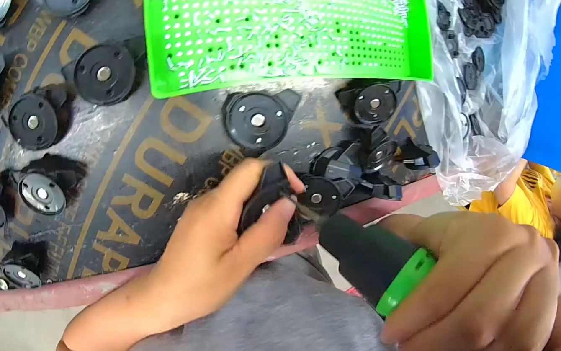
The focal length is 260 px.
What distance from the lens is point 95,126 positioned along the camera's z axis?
148mm

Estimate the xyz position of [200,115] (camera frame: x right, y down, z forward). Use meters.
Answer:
(-0.058, -0.045, 0.180)

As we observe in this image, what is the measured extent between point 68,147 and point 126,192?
60mm

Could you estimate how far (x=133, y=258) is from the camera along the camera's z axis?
188 millimetres

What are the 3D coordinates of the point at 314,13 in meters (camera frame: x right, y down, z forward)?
(0.029, -0.128, 0.173)

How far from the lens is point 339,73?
201 millimetres

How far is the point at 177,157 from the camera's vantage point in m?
0.18

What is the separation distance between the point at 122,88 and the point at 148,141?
4.6 centimetres

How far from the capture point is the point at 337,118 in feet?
0.74

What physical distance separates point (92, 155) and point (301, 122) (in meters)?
0.17

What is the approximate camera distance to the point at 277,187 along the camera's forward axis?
0.17m

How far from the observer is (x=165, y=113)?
0.17 metres

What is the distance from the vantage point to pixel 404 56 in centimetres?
22.3

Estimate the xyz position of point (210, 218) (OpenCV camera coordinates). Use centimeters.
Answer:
(-4.0, 2.5, 14.4)

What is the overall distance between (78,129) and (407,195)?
0.35 m

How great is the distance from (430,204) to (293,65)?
0.26m

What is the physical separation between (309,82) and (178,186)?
13.6 cm

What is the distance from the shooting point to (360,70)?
0.21 metres
